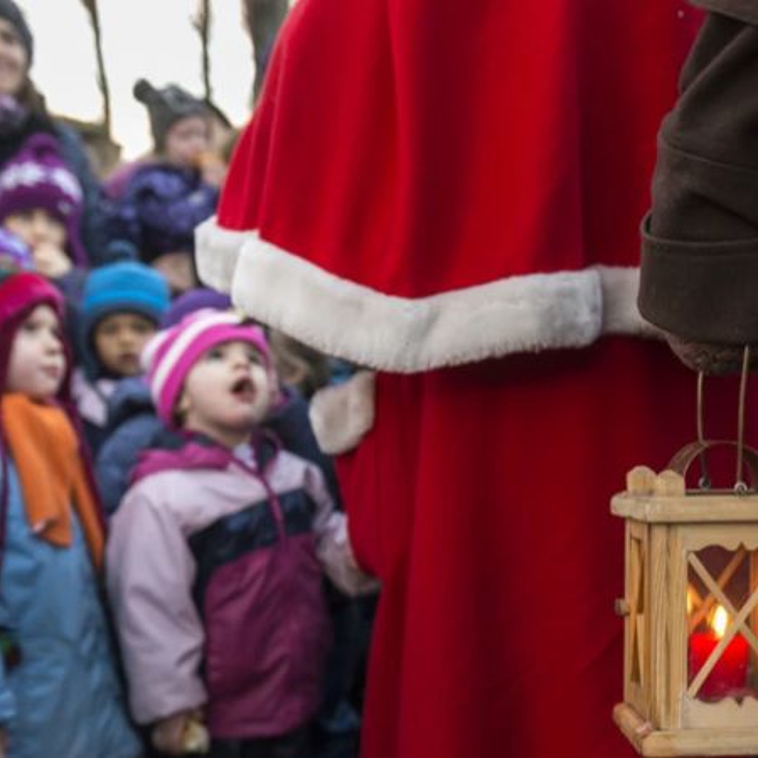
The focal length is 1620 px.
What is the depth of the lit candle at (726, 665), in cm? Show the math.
Edges: (719, 605), (719, 701)
Real size ≈ 10.0 cm
Apparent size = 701 − 605 = 96 px
Distance = focal length × real size / apparent size = 1620 × 10.0 / 96 = 168.8 cm
